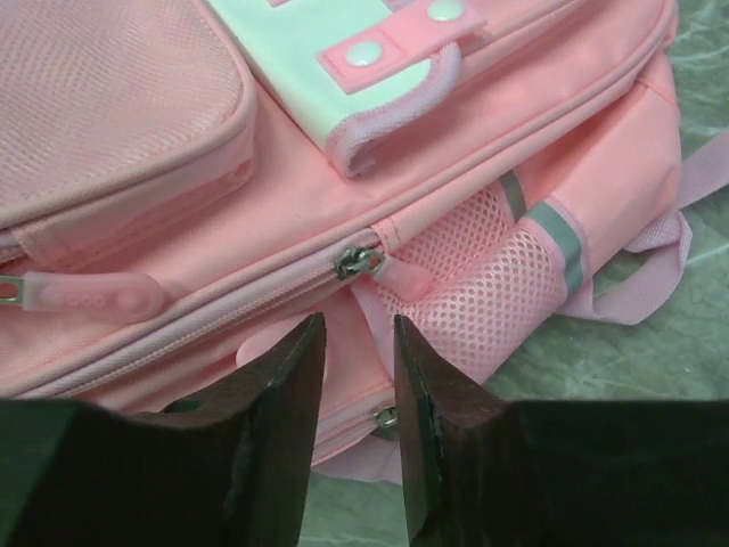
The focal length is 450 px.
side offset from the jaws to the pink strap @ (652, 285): 146 millimeters to the right
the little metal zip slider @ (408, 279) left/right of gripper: Right
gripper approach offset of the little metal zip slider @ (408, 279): 21 millimeters
